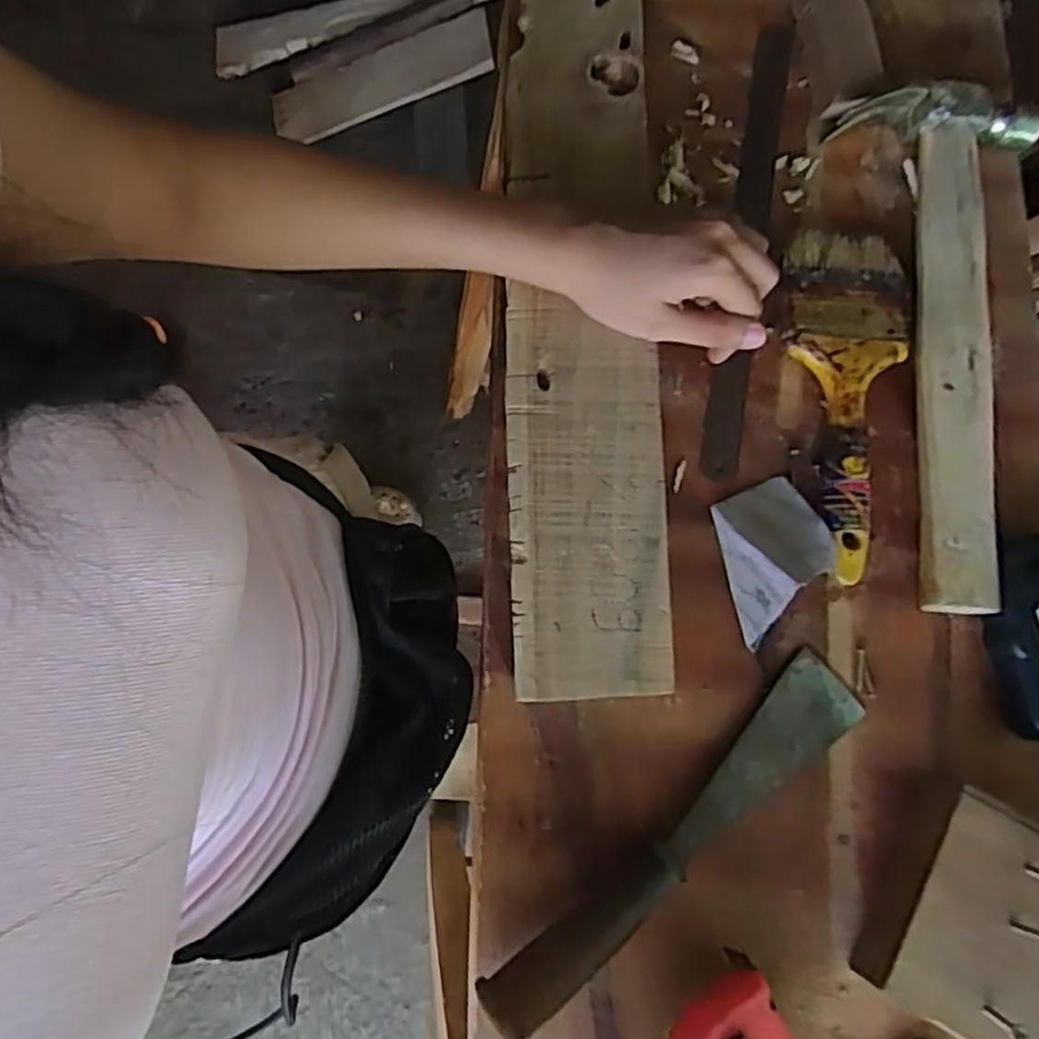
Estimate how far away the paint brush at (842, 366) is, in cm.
41.4
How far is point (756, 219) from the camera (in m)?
0.443
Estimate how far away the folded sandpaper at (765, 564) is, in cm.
39.5
